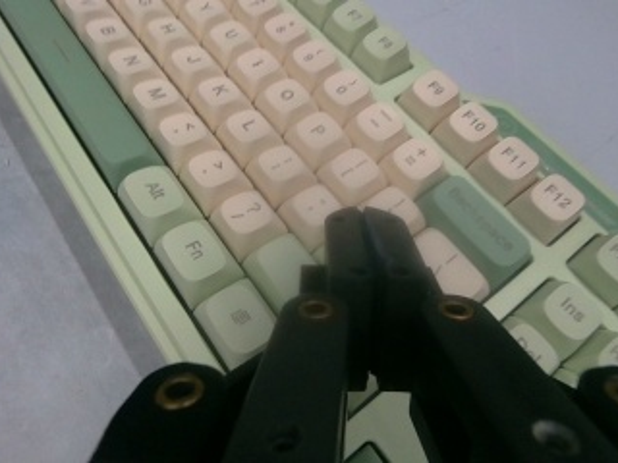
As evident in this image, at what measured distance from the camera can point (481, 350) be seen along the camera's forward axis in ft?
0.201

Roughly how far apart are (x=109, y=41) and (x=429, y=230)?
0.434 feet

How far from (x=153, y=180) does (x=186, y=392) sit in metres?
0.082

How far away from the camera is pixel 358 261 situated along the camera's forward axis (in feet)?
0.267

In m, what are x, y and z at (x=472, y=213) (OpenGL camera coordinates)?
(0.051, 0.006, -0.129)

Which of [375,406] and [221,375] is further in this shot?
[375,406]

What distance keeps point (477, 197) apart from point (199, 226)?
0.086m

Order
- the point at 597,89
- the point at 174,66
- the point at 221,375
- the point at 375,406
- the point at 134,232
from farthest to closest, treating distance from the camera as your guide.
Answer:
the point at 597,89 → the point at 174,66 → the point at 134,232 → the point at 375,406 → the point at 221,375

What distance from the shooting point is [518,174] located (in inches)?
5.30

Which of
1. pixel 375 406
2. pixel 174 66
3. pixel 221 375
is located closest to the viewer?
pixel 221 375

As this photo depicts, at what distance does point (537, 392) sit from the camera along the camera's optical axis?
0.053 metres

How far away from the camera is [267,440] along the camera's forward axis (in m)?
0.049

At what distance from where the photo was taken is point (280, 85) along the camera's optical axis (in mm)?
151

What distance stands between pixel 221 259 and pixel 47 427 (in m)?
0.067

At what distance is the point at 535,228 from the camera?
0.133 m

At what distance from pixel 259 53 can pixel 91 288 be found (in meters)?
0.102

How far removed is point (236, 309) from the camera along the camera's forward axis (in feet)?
0.364

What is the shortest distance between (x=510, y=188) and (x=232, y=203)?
90 mm

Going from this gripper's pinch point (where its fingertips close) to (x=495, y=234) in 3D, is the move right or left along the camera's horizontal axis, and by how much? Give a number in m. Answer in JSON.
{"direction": "right", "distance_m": 0.043}

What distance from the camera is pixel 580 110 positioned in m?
0.216

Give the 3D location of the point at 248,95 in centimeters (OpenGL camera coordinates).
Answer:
(-2.2, 5.0, -15.4)

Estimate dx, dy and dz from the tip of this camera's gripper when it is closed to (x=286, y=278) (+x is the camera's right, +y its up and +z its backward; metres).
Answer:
(-0.019, -0.006, -0.003)

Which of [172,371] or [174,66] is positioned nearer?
[172,371]

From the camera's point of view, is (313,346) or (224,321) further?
(224,321)

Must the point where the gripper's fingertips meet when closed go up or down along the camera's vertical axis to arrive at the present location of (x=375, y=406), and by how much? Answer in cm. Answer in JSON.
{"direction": "down", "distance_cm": 3.8}

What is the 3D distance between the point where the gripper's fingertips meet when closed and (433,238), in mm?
28

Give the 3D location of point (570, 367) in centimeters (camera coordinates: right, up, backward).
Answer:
(7.3, -3.8, -11.4)
